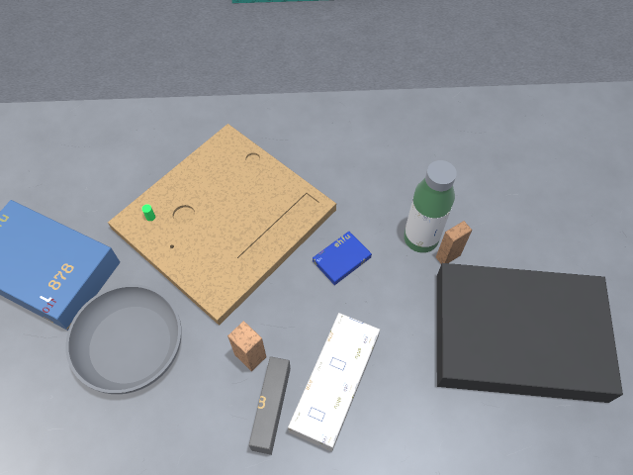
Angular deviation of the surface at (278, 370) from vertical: 90°
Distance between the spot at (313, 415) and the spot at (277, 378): 5.2 cm
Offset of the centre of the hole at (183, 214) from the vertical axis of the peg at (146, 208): 4.0 cm
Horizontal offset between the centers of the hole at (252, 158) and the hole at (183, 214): 11.6 cm
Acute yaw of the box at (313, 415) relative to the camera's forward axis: 23°
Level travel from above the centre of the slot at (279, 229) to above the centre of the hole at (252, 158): 11.1 cm
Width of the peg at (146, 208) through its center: 1.1 cm
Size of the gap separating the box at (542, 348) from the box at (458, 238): 1.3 cm
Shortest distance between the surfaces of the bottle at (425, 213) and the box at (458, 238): 1.0 cm
